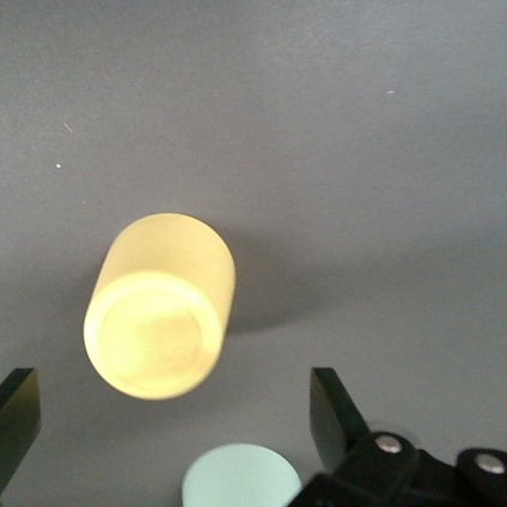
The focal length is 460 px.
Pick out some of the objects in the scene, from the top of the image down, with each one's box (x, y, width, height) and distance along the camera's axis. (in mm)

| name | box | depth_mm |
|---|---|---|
| yellow plastic cup | [84, 213, 152, 186] | 186 |
| light green cup | [182, 444, 119, 63] | 274 |

